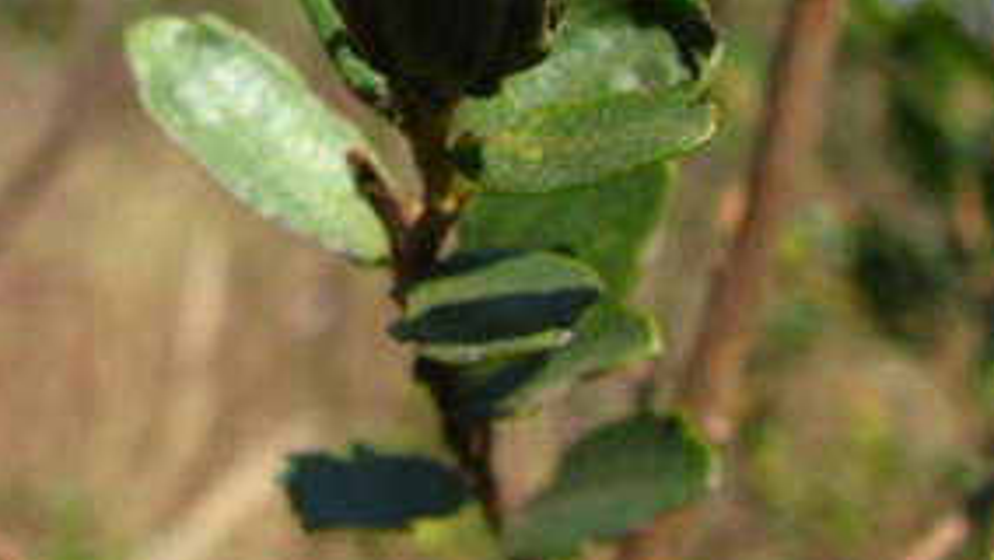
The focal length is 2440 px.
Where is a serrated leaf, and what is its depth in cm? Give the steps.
Pixel: (253, 131)
Endpoints: (138, 22), (383, 250)
Apparent size = √((383 − 138)² + (250 − 22)²) = 335 px
Actual size ≈ 2.0 cm
Distance = focal length × actual size ÷ apparent size = 2440 × 2.0 ÷ 335 = 14.6 cm
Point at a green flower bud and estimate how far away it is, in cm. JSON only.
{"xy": [442, 5], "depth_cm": 12.9}
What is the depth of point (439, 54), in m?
0.130
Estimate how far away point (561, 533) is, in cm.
15.2
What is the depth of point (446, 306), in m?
0.132
